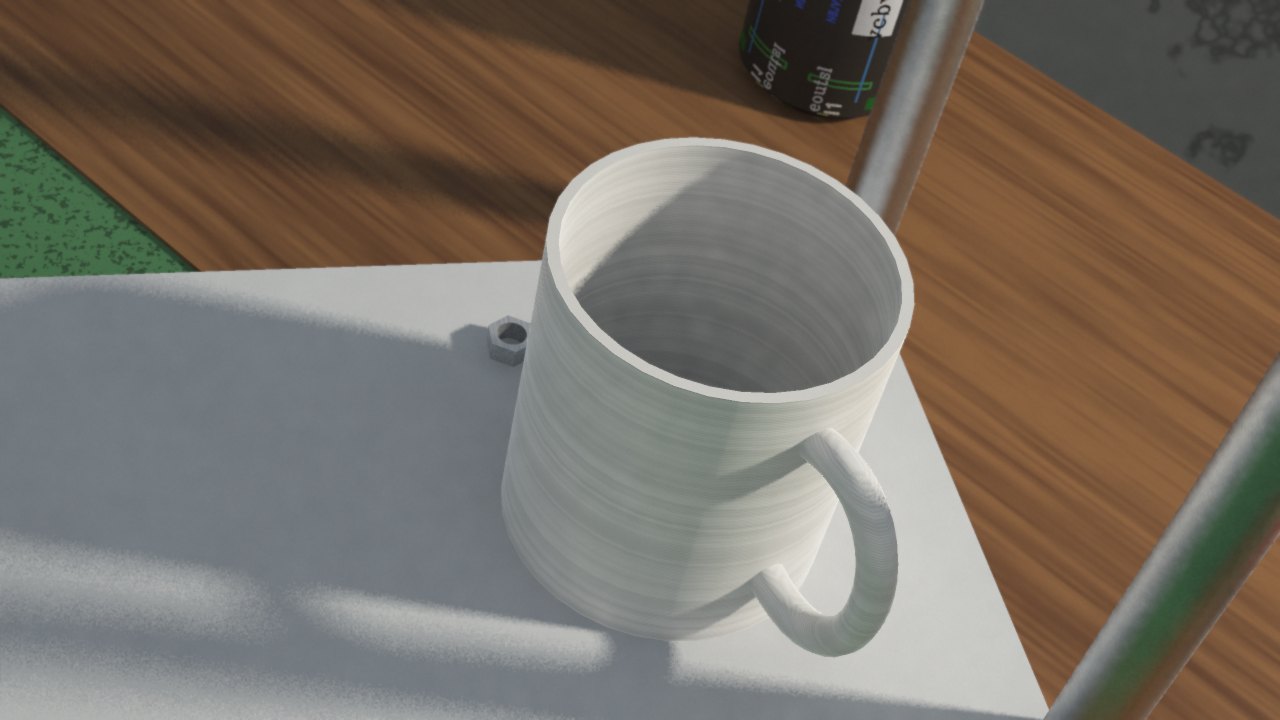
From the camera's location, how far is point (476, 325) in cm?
52.3

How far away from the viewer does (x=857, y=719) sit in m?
0.452

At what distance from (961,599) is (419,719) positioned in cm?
15.4

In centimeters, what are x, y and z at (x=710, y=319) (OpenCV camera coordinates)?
(2.0, -1.1, 49.3)

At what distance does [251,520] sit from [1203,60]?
2.124 feet

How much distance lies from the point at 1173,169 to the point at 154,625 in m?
0.412

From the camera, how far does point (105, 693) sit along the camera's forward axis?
42.1 cm

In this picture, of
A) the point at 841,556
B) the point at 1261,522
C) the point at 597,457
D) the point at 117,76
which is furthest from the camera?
the point at 117,76

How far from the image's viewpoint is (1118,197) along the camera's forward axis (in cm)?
63.9

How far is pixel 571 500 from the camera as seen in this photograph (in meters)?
0.434

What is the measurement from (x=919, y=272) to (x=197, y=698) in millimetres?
285

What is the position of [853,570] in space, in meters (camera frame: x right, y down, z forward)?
(0.059, 0.058, 0.485)

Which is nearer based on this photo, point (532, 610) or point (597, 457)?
point (597, 457)

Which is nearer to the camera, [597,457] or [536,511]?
[597,457]

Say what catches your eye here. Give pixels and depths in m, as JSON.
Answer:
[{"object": "mug", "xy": [684, 461], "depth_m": 0.406}]

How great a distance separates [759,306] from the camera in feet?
1.587

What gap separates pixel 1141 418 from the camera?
0.564 metres

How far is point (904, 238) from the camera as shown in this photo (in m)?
0.603
